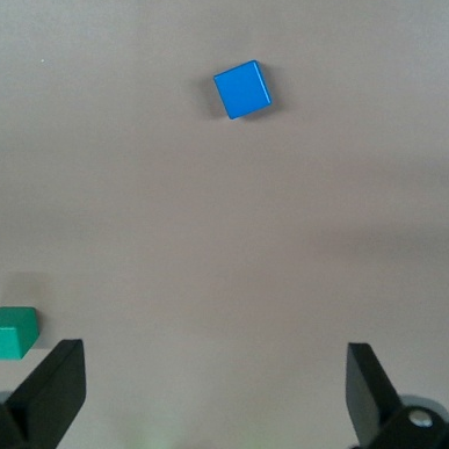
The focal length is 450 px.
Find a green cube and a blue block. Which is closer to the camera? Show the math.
Green cube: at (8, 333), depth ≈ 56.7 cm
Blue block: at (243, 89), depth ≈ 48.0 cm
Compare the depths: 48.0 < 56.7
Closer to the camera: blue block
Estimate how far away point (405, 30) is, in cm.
50.6
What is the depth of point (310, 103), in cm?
53.0
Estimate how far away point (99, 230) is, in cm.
57.7
